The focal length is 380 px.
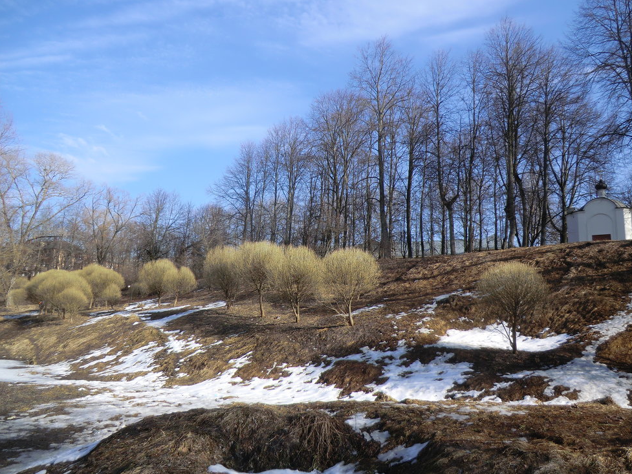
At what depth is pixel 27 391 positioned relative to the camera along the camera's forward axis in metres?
12.3

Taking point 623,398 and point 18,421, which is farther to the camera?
point 18,421

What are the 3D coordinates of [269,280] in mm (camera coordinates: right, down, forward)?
(-2221, 2098, 18084)

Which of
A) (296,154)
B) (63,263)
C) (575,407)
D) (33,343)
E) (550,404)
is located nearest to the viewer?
(575,407)

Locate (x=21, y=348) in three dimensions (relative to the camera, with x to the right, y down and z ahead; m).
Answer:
(-17.50, 6.63, 22.70)

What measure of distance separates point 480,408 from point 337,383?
5155 mm

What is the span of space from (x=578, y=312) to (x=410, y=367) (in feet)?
17.9

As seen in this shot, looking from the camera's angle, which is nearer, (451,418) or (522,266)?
(451,418)

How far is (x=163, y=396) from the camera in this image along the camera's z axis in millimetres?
11683

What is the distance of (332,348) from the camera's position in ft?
42.7

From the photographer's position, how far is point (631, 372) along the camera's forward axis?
309 inches

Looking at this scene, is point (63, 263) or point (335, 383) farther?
point (63, 263)

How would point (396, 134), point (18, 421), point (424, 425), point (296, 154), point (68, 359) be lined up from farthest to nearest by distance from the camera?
point (296, 154) > point (396, 134) > point (68, 359) > point (18, 421) > point (424, 425)

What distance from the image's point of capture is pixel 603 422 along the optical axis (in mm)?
5045

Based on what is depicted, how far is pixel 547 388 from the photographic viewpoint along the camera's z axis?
312 inches

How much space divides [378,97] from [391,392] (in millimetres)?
22114

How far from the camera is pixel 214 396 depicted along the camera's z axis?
1129 centimetres

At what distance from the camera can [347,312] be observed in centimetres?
1559

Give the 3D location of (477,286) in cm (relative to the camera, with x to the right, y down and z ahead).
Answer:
(478, 146, 1103)

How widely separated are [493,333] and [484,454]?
908 centimetres

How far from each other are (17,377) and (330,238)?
19409 millimetres

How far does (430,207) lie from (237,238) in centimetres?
2139

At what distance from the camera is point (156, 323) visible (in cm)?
2338
